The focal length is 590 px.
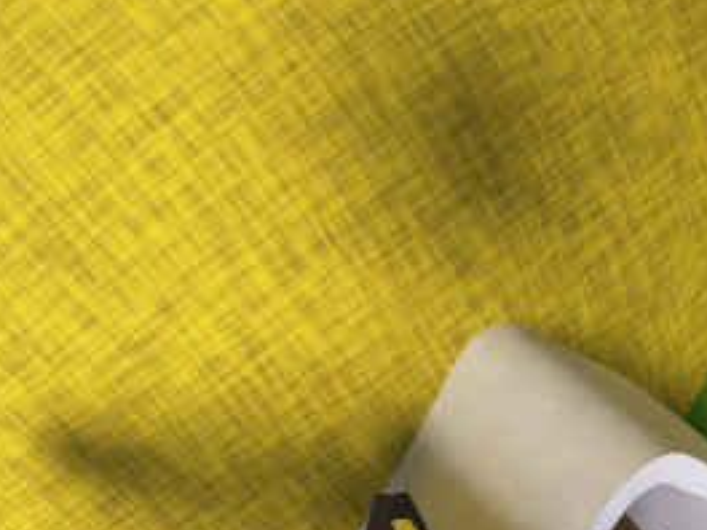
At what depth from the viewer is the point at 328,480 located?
0.18 meters

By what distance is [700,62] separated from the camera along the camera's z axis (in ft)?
0.60

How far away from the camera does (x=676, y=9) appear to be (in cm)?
17.4

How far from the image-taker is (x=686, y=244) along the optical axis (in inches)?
7.77

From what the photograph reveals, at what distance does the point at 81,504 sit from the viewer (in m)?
0.15

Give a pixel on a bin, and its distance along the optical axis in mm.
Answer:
[544,504], 124 mm

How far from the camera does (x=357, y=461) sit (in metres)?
0.18

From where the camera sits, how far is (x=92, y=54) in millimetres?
126

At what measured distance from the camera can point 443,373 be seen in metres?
0.18
